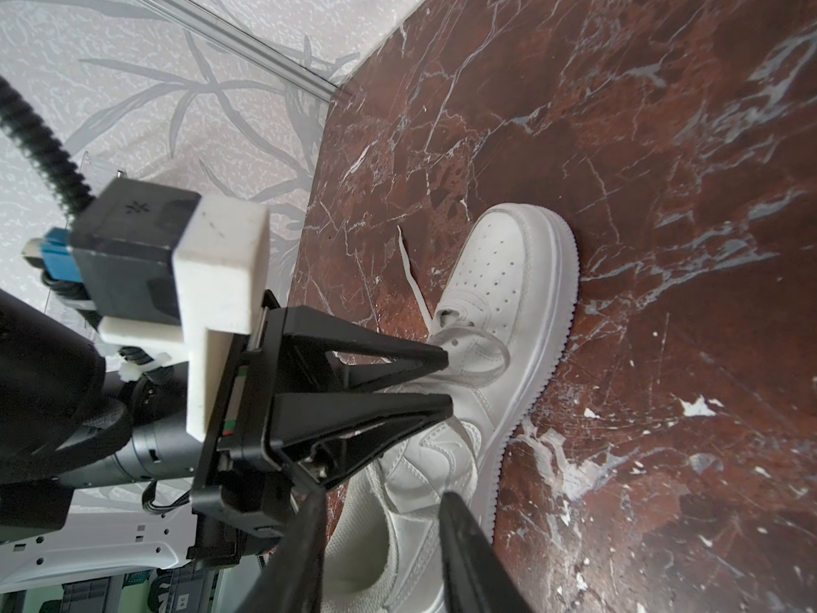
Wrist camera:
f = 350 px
With a tolerance of 3 cm, is the gripper pointed at the shoe? Yes or no? no
Give the along-axis distance from the fingertip plane to the shoe. No need to be exact. 12 cm
